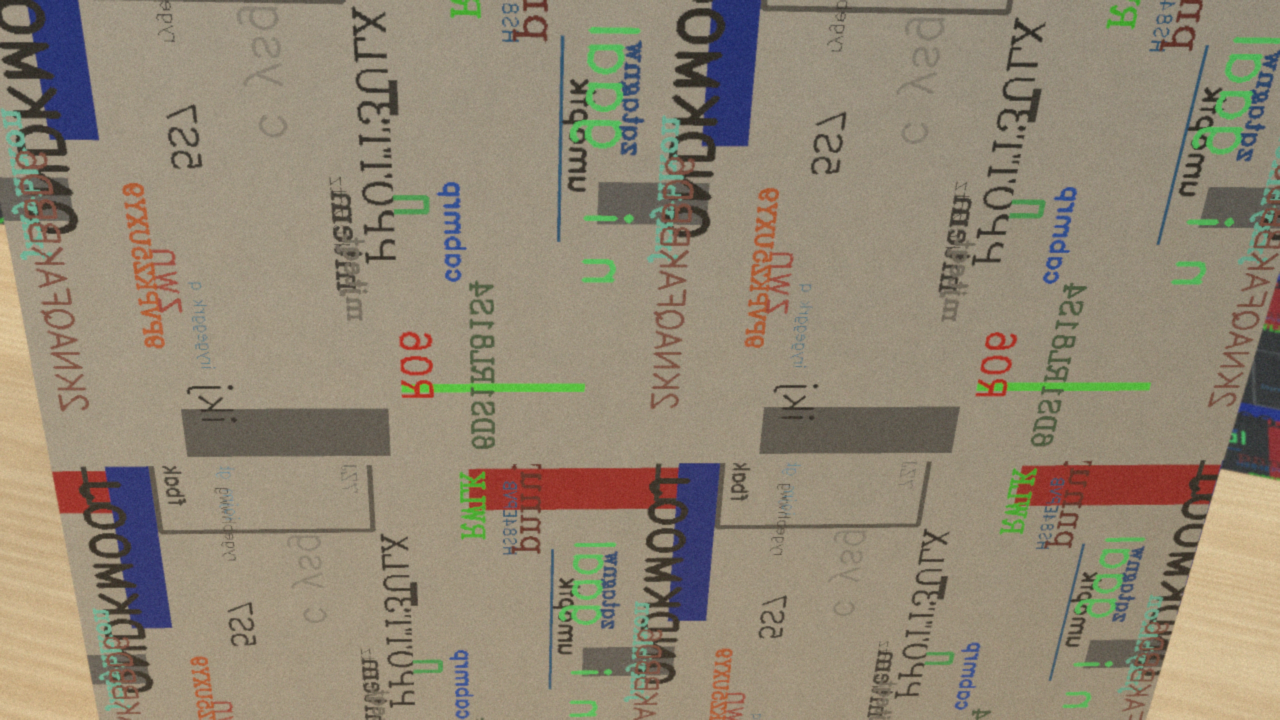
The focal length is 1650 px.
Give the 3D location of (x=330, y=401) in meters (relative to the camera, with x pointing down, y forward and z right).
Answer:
(0.006, 0.224, -0.042)

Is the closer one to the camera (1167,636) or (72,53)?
(72,53)

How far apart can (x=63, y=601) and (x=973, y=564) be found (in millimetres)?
223

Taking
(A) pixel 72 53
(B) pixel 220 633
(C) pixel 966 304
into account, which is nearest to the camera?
(A) pixel 72 53

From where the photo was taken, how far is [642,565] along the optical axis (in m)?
0.24

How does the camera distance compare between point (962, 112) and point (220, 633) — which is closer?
point (962, 112)

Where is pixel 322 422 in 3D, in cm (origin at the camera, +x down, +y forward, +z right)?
(0.9, 22.5, -4.3)

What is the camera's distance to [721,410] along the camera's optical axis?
22.9 centimetres

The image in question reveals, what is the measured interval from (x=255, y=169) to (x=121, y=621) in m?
0.08

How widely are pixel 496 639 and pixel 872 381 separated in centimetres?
7.0

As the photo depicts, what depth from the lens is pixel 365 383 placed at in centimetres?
22.2

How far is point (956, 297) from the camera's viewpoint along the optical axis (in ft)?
0.73

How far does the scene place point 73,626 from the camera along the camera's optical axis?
369 mm

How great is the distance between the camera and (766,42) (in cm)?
19.9

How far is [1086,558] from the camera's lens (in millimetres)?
249

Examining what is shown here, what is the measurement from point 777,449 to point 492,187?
57 mm

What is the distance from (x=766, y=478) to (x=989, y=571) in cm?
4.0

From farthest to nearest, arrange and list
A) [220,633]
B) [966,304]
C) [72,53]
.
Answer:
[220,633]
[966,304]
[72,53]

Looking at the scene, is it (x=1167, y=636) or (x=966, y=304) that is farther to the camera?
(x=1167, y=636)

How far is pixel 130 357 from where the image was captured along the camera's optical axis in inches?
8.56

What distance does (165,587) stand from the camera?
239 millimetres

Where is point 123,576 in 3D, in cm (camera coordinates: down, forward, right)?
(3.1, 23.8, -7.5)

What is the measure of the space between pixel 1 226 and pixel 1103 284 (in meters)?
0.40
